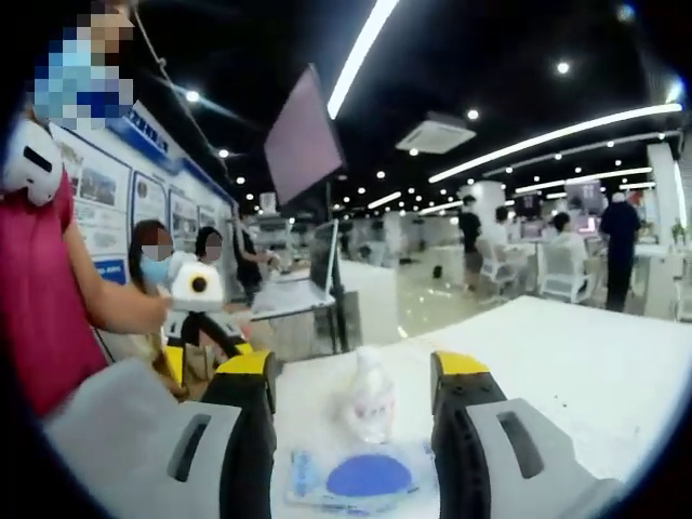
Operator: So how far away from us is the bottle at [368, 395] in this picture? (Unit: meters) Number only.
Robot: 0.26
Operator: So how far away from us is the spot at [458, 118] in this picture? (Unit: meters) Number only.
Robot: 2.57
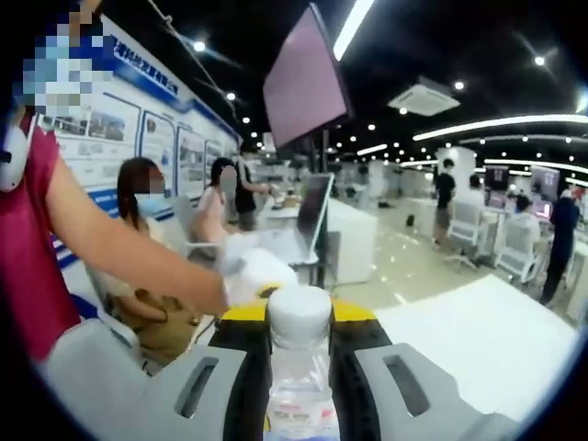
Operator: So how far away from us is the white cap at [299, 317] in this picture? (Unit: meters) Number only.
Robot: 0.09
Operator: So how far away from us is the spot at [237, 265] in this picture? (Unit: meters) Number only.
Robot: 0.18
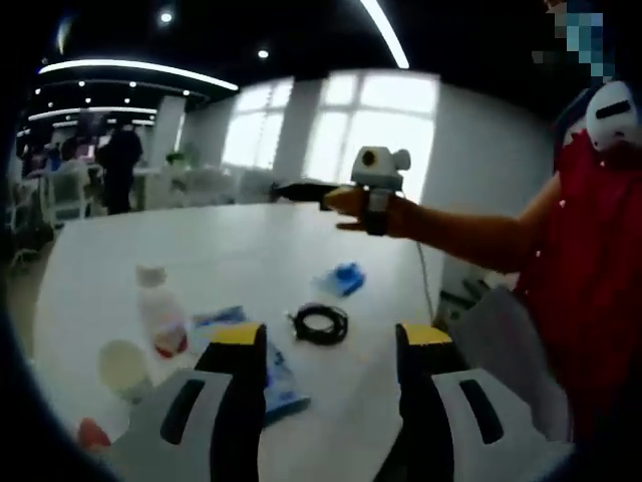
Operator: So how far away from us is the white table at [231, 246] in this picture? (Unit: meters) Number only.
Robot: 0.66
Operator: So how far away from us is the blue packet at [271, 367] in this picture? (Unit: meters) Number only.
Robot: 0.27
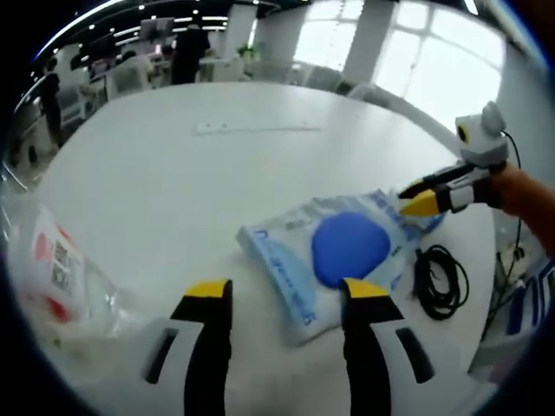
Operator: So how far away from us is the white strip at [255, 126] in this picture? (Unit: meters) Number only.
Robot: 0.36
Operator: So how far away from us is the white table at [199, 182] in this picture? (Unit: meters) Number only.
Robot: 0.21
